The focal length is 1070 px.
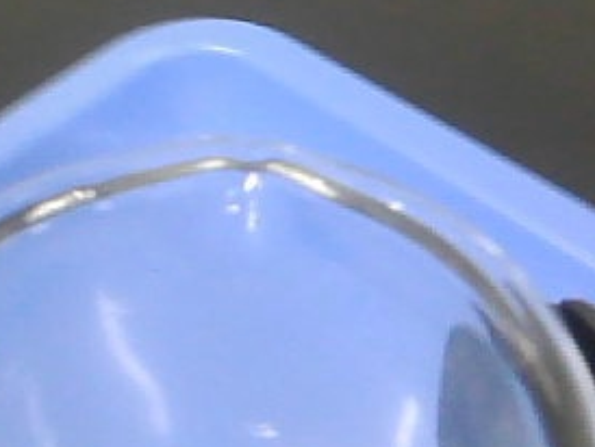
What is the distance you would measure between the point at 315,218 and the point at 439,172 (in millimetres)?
173

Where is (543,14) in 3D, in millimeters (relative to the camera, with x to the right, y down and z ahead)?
(86, -73, 375)

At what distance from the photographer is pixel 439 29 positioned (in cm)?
37.2

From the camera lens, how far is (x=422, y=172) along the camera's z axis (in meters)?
0.28

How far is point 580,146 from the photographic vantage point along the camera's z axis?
33.2 centimetres

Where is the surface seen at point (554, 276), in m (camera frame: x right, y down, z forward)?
(0.060, 0.012, 0.262)

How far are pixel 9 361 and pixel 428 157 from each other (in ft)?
0.61

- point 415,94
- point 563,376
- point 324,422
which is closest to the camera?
point 563,376

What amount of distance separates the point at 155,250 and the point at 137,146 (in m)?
0.20

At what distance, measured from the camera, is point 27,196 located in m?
0.11

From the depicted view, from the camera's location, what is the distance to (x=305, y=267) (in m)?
0.11

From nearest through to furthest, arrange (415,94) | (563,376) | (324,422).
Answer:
(563,376)
(324,422)
(415,94)

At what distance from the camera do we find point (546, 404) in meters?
0.10

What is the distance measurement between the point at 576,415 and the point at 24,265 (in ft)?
0.18

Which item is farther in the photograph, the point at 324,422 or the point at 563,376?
the point at 324,422

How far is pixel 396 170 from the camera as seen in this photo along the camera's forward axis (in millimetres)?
286

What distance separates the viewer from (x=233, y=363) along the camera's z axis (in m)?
0.12

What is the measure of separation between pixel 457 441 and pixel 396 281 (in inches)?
0.67

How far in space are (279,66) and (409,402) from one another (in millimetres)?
204

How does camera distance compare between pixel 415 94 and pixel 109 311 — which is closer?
pixel 109 311

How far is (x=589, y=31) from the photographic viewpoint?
1.206ft

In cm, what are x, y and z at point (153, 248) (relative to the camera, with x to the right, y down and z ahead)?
(-1.5, 0.3, 11.4)
